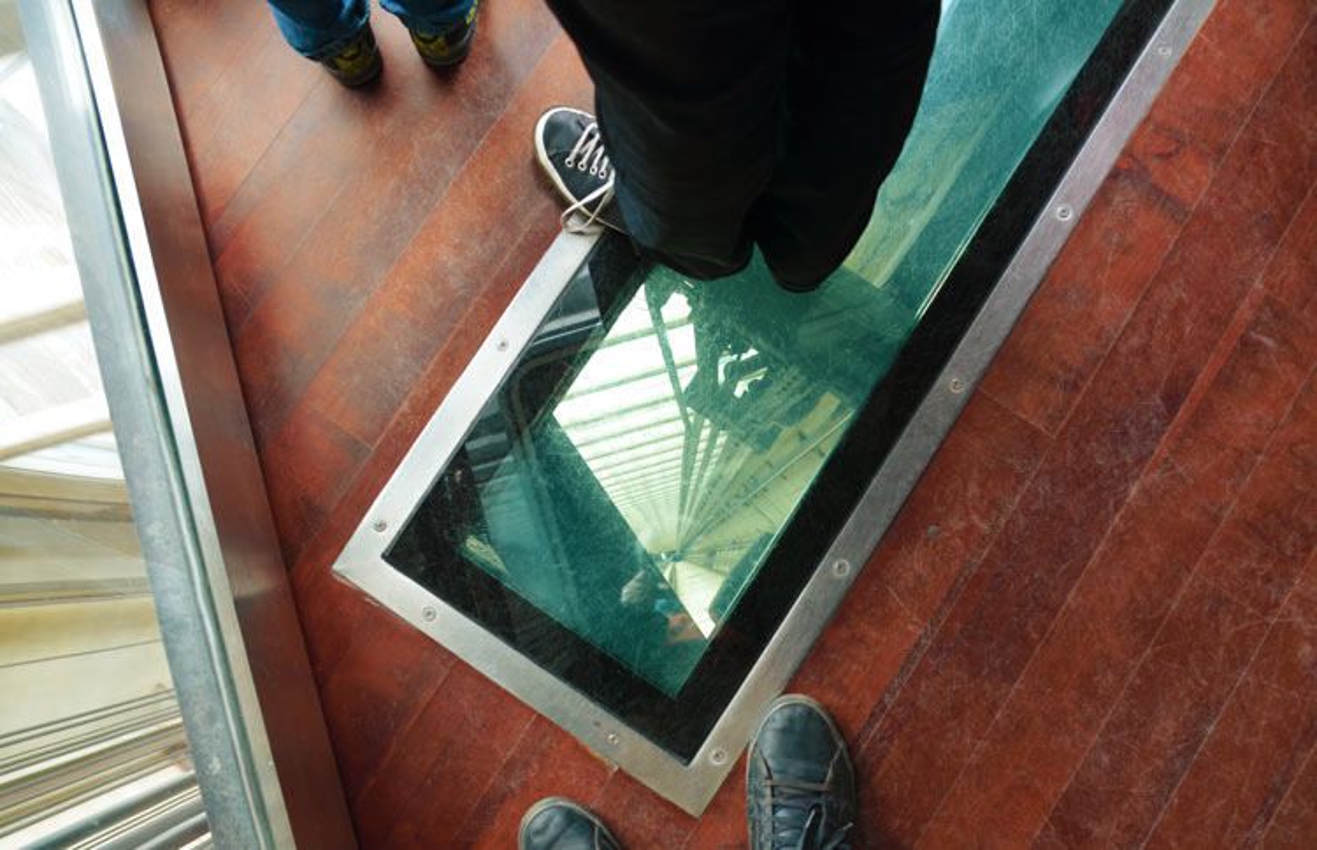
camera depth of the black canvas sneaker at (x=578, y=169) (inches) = 42
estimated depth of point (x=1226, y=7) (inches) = 43
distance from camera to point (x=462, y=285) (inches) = 43
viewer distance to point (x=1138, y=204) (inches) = 42
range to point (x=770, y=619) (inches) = 40
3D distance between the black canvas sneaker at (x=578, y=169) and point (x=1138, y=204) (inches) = 26
